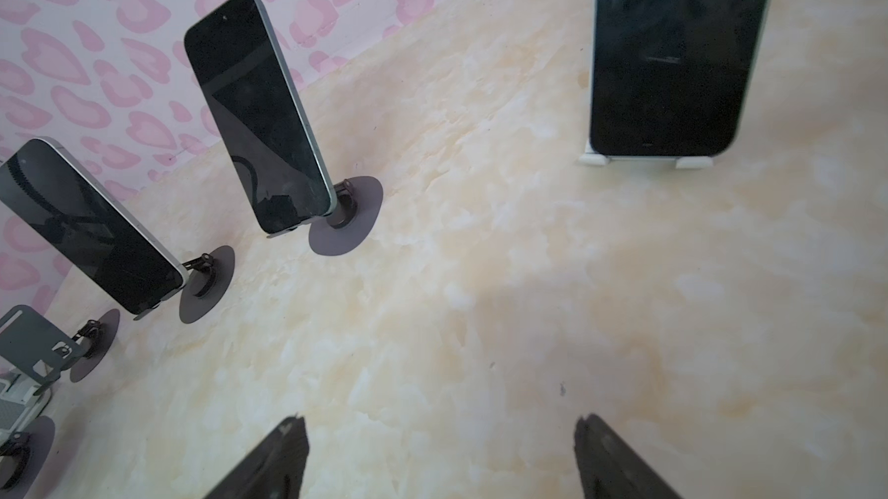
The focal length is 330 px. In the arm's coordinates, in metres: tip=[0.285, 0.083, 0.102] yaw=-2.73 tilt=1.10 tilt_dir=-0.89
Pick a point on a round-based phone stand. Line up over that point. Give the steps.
Round-based phone stand: at (336, 235)
Going straight down, the gripper lands at: (522, 451)
Gap right in the picture ≈ -0.148 m
Gap up in the picture ≈ 0.166 m
Picture right, in the arm's axes = (cos(yaw), sin(yaw)) = (cos(-2.73), sin(-2.73)) = (-0.916, -0.400)
Picture up, in the arm's axes = (-sin(yaw), cos(yaw)) = (0.400, -0.916)
Move = gap right × picture right + gap up × picture up = -0.148 × (-0.916, -0.400) + 0.166 × (0.400, -0.916) = (0.202, -0.093) m
Target = tip + move = (0.285, 0.083) + (0.202, -0.093) = (0.487, -0.010) m
Length of the move = √(0.202² + (-0.093)²) = 0.222 m
Lined up before moving (within 0.02 m)? 0.222 ≥ 0.02, so no
